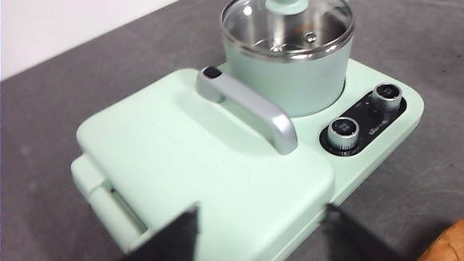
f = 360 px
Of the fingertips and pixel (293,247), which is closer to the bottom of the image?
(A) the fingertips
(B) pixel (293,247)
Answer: B
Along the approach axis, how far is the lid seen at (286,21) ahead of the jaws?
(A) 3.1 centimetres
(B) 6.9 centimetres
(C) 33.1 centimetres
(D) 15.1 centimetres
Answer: C
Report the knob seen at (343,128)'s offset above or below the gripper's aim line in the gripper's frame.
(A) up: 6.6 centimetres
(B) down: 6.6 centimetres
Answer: B
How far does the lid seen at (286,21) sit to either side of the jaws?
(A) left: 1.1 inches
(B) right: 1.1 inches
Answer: B
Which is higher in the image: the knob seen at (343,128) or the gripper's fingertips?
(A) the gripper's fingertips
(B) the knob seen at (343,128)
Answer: B
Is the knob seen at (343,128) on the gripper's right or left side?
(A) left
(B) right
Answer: B
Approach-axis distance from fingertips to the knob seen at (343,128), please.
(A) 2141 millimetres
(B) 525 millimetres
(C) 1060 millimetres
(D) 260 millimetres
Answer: D
